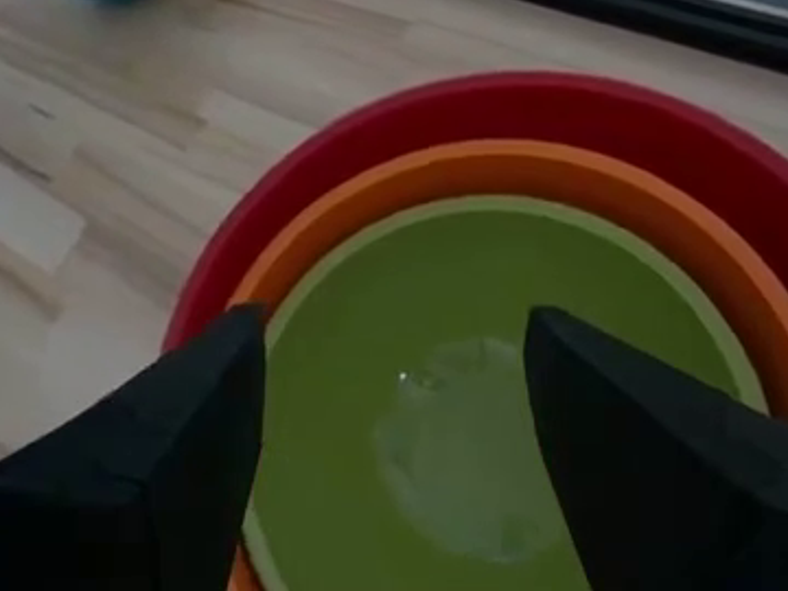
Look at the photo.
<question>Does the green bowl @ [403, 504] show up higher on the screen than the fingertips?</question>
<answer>No.</answer>
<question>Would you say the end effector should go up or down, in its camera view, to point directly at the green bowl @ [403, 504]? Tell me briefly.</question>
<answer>Head down to aim at the green bowl @ [403, 504].</answer>
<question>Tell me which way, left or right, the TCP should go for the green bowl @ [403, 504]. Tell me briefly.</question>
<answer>For the green bowl @ [403, 504], it's right.</answer>
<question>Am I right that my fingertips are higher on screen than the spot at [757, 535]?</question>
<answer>Yes.</answer>
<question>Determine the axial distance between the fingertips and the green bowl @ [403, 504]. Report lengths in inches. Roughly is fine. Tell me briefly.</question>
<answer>Around 5in to go.</answer>
